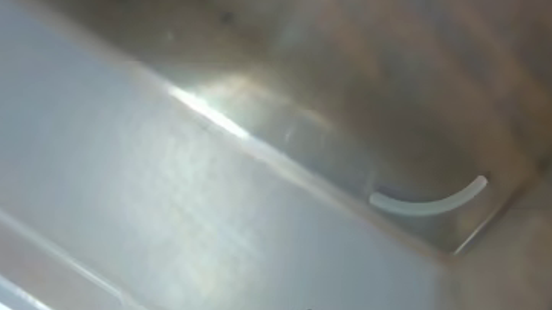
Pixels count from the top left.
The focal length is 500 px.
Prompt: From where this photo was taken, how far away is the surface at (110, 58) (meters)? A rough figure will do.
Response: Around 0.18 meters.

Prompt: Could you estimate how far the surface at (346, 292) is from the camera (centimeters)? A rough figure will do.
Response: Estimated at 18 centimeters.

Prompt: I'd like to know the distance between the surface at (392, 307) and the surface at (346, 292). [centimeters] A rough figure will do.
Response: 2 centimeters or so.

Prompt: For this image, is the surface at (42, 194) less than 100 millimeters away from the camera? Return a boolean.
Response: false

